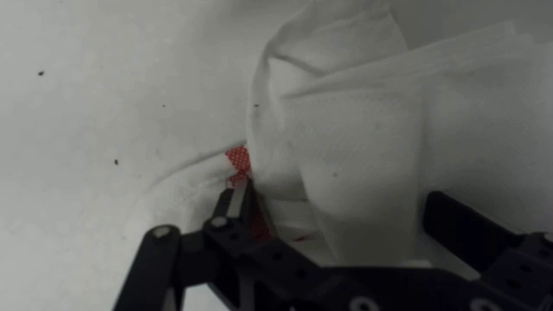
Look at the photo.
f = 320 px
Relative to the camera, the towel located at (358, 130) sits at a depth of 14.1cm.
Of the surface at (294, 287) and the surface at (261, 101), the one nearer the lens is the surface at (294, 287).
The surface at (463, 77) appears at a camera distance of 14.5cm.
Going straight from the surface at (208, 132) to the towel located at (358, 130) covers 7.3cm.
